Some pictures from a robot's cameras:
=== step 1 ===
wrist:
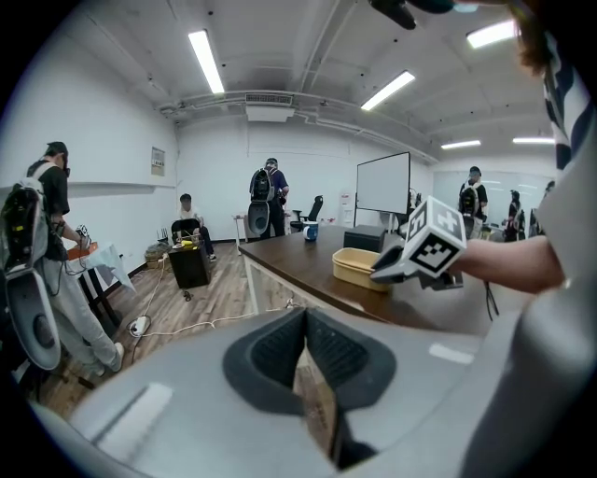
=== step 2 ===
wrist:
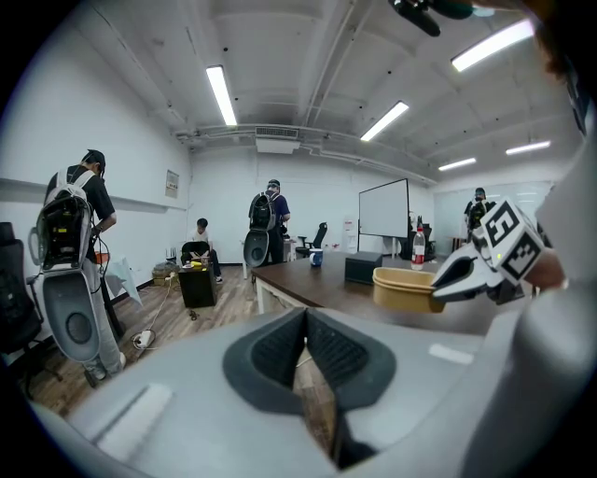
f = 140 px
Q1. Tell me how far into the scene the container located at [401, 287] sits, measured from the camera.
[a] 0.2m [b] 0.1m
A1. a

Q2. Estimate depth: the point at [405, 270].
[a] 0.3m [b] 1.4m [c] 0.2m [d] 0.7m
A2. a

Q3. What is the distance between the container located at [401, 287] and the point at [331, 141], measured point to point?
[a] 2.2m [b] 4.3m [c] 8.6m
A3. b

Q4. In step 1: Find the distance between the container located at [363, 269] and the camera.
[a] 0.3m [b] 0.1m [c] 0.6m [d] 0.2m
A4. a

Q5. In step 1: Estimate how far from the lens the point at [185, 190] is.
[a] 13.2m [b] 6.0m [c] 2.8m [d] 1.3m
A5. c

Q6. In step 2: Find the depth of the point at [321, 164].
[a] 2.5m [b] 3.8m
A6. b

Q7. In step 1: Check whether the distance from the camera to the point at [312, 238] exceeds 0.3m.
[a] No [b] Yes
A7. b

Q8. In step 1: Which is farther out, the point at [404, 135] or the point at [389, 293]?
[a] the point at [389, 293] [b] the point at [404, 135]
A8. b

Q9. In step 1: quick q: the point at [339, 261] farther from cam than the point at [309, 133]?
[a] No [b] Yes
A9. a

